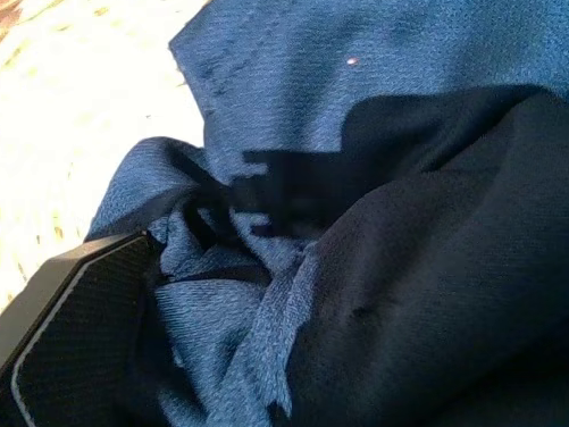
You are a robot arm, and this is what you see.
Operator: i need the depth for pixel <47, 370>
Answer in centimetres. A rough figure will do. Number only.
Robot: 7
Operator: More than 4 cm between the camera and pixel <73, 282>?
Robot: yes
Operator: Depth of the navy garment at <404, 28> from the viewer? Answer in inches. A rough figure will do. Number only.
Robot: 4
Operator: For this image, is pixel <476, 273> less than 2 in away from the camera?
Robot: no
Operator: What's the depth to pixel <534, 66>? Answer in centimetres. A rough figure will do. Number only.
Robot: 10
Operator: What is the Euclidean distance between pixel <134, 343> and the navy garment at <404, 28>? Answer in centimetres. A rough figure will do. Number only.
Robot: 10
